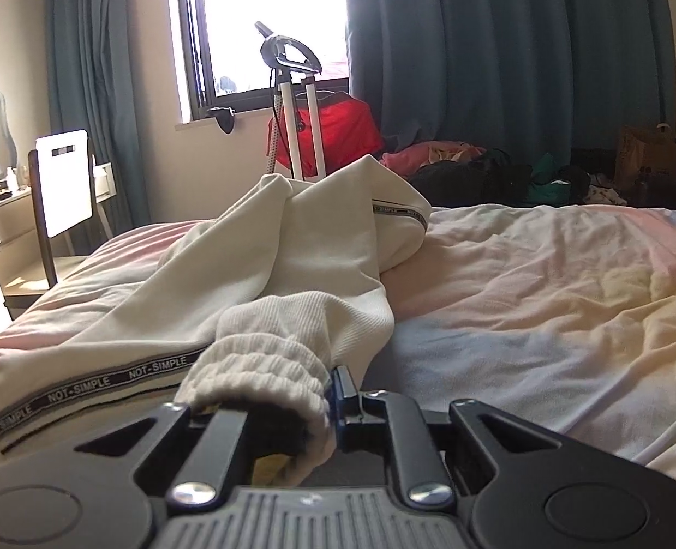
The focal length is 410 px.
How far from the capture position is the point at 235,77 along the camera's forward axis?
175.5 cm

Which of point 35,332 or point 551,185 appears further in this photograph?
point 551,185

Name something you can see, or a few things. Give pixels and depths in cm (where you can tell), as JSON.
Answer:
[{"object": "chair", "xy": [61, 188], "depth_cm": 120.1}, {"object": "bed", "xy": [552, 297], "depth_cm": 40.7}, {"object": "garment steamer", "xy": [285, 85], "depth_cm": 110.0}, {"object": "red bag", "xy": [334, 128], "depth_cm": 132.9}, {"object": "waistband", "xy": [263, 374]}]

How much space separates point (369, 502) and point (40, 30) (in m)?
2.442

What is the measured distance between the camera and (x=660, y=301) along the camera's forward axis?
37.6cm

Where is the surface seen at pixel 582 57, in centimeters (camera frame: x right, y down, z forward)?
(106.6, -93.1, 133.1)

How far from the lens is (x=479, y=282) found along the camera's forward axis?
0.470 metres

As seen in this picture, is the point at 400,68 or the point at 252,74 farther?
the point at 252,74

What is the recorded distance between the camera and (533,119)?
1462 millimetres

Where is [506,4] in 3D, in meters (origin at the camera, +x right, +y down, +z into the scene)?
(0.705, -1.106, 1.295)

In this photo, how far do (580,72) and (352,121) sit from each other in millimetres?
1060

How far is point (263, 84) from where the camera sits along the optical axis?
1739 mm

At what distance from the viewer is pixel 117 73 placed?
1.575 metres

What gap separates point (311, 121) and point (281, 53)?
0.917 ft

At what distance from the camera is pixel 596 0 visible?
1.201 meters

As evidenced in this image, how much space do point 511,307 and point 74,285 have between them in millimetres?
598

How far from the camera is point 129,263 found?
58.5 cm

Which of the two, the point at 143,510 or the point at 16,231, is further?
the point at 16,231
